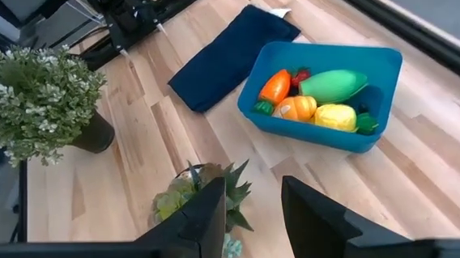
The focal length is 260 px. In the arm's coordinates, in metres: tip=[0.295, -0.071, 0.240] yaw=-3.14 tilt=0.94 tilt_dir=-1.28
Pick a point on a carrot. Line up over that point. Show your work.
Carrot: at (274, 86)
Going straight down, the gripper lands at: (316, 256)
Error right in the picture ≈ -0.024 m
Error up in the picture ≈ 0.234 m
Picture right, in the arm's axes = (cos(yaw), sin(yaw)) = (cos(-3.14), sin(-3.14)) = (-1.000, -0.002)
Picture up, in the arm's axes = (-sin(yaw), cos(yaw)) = (0.002, -1.000)
Move = error right * picture right + error up * picture up = -0.024 * (-1.000, -0.002) + 0.234 * (0.002, -1.000) = (0.024, -0.234) m
Goal = tip + move = (0.295, -0.071) + (0.024, -0.234) = (0.319, -0.305) m
Length of the move = sqrt(0.024^2 + (-0.234)^2) = 0.235 m
Lined up to begin with (within 0.02 m)? 0.235 >= 0.02, so no
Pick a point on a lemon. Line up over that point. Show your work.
Lemon: at (336, 117)
Going straight down, the gripper lands at: (316, 256)
Error right in the picture ≈ 0.051 m
Error up in the picture ≈ 0.153 m
Picture right, in the arm's axes = (cos(yaw), sin(yaw)) = (cos(-3.14), sin(-3.14)) = (-1.000, -0.002)
Picture up, in the arm's axes = (-sin(yaw), cos(yaw)) = (0.002, -1.000)
Move = error right * picture right + error up * picture up = 0.051 * (-1.000, -0.002) + 0.153 * (0.002, -1.000) = (-0.051, -0.153) m
Goal = tip + move = (0.295, -0.071) + (-0.051, -0.153) = (0.244, -0.224) m
Length of the move = sqrt((-0.051)^2 + (-0.153)^2) = 0.161 m
Lined up to begin with (within 0.02 m)? 0.161 >= 0.02, so no
